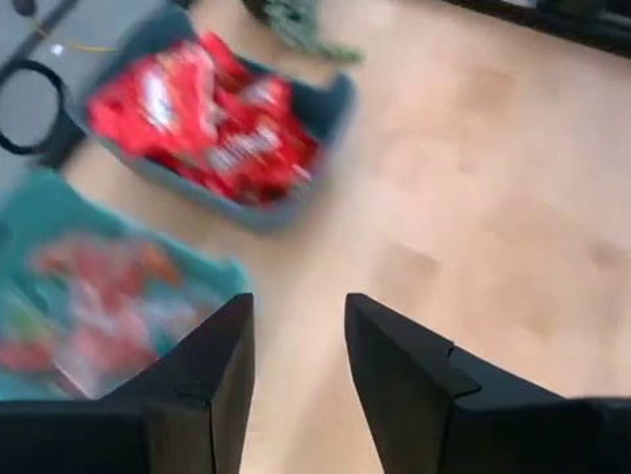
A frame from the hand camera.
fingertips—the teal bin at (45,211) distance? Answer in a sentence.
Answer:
The separation between the fingertips and the teal bin at (45,211) measures 0.295 metres.
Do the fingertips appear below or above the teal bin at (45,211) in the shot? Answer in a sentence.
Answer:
In the shot, the fingertips are below the teal bin at (45,211).
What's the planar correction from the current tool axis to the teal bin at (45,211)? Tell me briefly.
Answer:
The gripper should go 0.186 metres left and 0.037 metres down.
